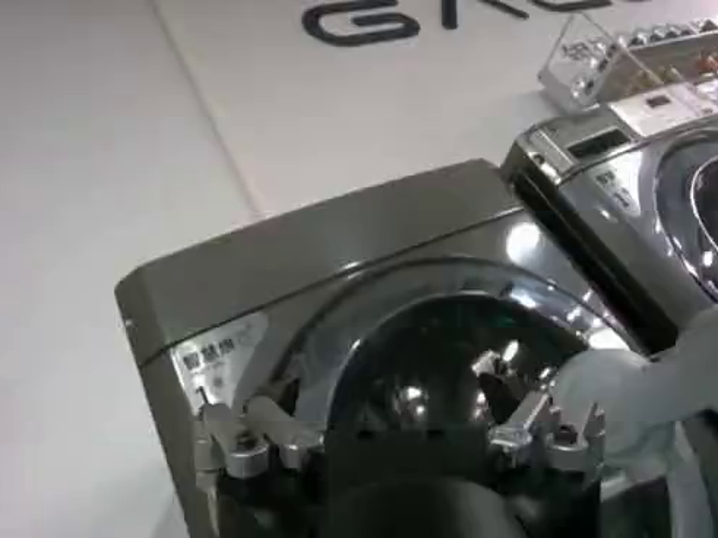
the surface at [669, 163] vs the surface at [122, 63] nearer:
the surface at [669, 163]
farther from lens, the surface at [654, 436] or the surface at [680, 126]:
the surface at [680, 126]
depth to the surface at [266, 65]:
2.16 m
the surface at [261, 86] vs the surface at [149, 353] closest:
the surface at [149, 353]
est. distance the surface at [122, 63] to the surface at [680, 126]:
2.08 m
